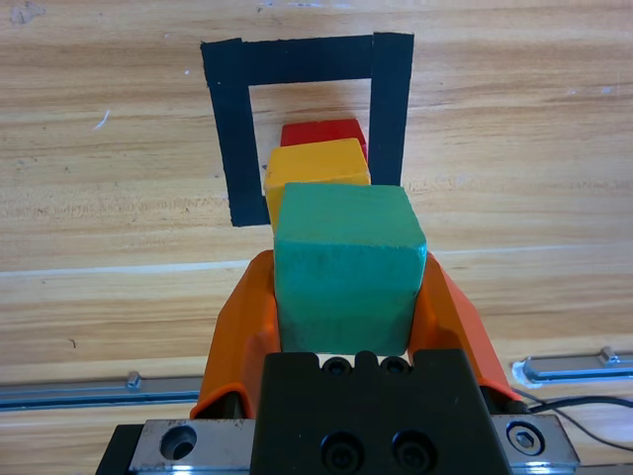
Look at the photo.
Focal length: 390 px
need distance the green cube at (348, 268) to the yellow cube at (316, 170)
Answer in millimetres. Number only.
52
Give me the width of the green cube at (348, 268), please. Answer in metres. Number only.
0.041
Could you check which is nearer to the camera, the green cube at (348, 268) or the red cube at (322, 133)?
green cube
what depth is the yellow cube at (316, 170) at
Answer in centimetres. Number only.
14.6
